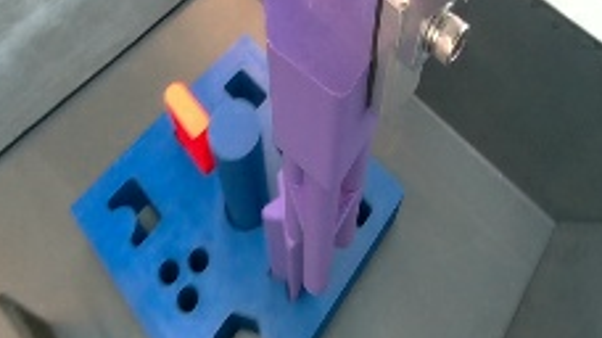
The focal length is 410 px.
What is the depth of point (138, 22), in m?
0.535
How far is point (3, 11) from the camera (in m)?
0.460
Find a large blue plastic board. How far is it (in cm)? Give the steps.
Pixel: (196, 283)
Edges: (102, 177), (326, 322)
Span in pixels = √((326 − 102)² + (322 − 177)²) = 267 px
Real span ≈ 23.9 cm
Depth = focal length × real span / span in pixels = 410 × 23.9 / 267 = 36.7 cm
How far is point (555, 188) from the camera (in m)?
0.428
